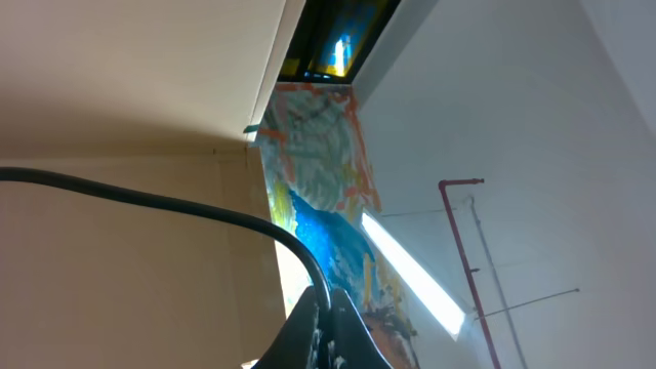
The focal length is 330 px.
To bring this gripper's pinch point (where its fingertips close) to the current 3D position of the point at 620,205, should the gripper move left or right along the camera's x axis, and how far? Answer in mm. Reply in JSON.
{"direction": "right", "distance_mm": 1385}

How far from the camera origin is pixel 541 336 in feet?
6.593

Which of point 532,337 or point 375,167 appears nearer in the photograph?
point 532,337

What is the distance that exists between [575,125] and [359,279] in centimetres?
170.7

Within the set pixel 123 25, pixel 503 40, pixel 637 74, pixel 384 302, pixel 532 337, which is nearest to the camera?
pixel 123 25

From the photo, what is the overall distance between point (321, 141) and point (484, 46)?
4.731 ft

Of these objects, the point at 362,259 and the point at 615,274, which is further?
the point at 362,259

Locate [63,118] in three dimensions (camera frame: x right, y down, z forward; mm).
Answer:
(-601, -152, 743)

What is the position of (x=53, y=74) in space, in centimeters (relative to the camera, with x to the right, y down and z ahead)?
(-51.7, -20.9, 61.7)

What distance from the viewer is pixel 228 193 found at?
3.385ft

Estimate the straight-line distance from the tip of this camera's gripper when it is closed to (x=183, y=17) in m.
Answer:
0.617

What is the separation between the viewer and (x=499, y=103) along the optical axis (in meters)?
1.992

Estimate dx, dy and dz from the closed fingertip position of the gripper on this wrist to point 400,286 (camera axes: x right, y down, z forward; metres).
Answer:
(0.572, 0.775, 2.560)

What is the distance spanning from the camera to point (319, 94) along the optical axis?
309.8 centimetres

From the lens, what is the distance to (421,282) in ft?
6.304

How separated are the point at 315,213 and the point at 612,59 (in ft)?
6.521

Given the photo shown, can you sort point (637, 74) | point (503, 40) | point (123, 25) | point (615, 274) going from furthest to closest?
point (503, 40) → point (615, 274) → point (637, 74) → point (123, 25)

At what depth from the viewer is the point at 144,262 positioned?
35.34 inches

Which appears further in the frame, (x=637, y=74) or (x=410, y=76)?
(x=410, y=76)

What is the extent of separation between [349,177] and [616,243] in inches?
71.01

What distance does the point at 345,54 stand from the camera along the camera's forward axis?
115.67 inches

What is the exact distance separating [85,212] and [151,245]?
0.188m

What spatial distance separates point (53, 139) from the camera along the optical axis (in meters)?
0.815

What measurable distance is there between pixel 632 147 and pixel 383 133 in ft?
5.701

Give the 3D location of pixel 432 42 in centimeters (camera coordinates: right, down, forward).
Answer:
(73.0, -101.1, 234.0)

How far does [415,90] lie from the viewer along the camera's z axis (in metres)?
2.555

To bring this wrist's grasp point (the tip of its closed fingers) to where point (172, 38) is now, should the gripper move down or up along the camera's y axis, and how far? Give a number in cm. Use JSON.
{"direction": "up", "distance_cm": 30.0}
